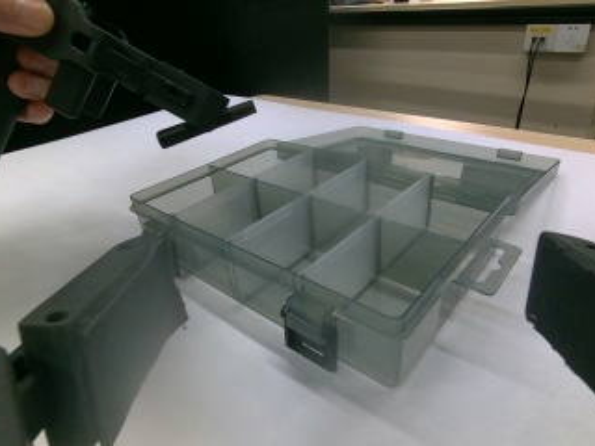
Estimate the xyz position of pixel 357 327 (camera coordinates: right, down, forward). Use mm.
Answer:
(24, 42, 161)

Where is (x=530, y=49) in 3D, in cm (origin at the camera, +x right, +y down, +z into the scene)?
(73.1, -54.5, 122.8)

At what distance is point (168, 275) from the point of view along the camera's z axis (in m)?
0.089

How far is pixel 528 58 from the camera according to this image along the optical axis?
1254 millimetres

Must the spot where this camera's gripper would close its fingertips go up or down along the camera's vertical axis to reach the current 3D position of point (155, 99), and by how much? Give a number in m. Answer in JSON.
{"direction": "up", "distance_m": 0.074}

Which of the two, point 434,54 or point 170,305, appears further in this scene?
point 434,54

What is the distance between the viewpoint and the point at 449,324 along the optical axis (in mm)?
198

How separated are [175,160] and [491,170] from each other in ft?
1.020

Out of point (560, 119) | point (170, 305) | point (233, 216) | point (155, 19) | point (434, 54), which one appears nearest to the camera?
point (170, 305)

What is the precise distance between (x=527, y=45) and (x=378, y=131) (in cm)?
109.7

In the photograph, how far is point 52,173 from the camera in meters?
0.434

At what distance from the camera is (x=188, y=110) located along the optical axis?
22.7 centimetres

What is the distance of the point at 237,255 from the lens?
0.196m

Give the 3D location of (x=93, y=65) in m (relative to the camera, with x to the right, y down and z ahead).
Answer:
(-0.101, -0.078, 0.204)

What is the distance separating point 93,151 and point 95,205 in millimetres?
164

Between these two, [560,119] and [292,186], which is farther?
[560,119]

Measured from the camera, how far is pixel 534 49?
122.0cm

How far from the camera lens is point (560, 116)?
1.275 m

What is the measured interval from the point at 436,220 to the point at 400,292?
71mm

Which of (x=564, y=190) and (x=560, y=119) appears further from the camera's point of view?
(x=560, y=119)

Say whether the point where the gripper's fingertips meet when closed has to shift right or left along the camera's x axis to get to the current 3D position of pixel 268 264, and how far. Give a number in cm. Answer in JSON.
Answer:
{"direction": "left", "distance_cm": 2.6}

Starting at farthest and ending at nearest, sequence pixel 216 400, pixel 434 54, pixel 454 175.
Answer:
pixel 434 54 → pixel 454 175 → pixel 216 400

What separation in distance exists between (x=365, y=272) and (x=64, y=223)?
9.85 inches

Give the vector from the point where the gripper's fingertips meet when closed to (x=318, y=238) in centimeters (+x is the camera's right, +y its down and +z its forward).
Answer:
(0.0, 0.4, 14.4)

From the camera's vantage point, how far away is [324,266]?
0.626 feet

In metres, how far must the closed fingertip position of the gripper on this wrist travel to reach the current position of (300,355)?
0.096

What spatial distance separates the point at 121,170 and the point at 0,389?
0.408 metres
